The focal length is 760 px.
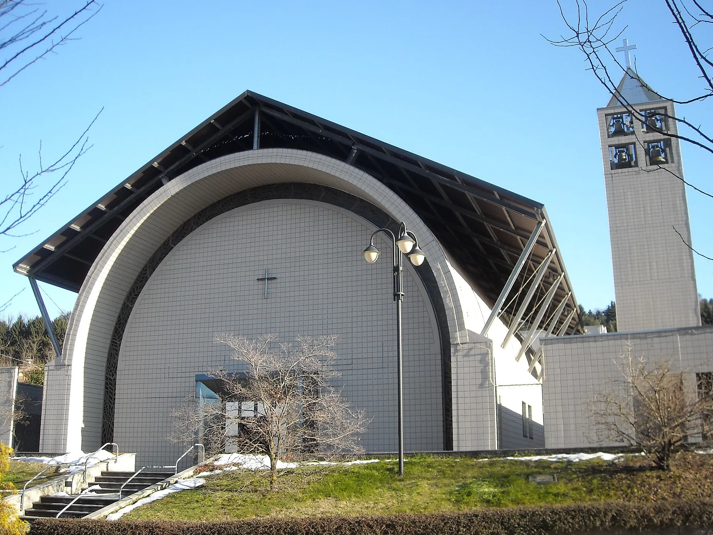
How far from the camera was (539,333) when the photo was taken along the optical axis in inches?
1338

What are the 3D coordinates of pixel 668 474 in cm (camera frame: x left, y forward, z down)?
(-633, 1537, 420)

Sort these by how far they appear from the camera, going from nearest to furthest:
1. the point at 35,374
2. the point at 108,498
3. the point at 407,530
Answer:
the point at 407,530 < the point at 108,498 < the point at 35,374

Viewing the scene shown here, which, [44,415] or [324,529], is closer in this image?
[324,529]

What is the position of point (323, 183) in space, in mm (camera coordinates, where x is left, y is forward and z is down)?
(1094, 25316, -2801)

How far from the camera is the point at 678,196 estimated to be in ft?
78.4

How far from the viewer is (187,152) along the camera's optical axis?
26.1 meters

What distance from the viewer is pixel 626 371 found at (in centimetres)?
1798

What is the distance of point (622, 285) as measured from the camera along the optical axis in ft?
78.1

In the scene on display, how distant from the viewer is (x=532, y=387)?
29.0 m

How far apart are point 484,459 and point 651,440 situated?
13.5 feet

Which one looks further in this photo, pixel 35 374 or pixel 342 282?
pixel 35 374

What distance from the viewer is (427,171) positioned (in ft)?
72.4

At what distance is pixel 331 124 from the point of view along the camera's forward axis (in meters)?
23.5

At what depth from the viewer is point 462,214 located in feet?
78.4

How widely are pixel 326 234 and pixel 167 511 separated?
36.2 ft

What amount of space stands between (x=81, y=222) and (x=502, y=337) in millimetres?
16157

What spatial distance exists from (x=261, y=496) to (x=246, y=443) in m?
1.42

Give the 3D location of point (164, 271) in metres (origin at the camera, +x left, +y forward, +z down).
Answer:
(6.72, 26.67, 0.13)

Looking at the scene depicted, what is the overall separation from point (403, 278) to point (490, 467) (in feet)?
26.1

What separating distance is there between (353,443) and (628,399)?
7462 mm

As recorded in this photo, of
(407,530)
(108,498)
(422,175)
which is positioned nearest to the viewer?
(407,530)

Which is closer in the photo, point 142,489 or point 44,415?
point 142,489
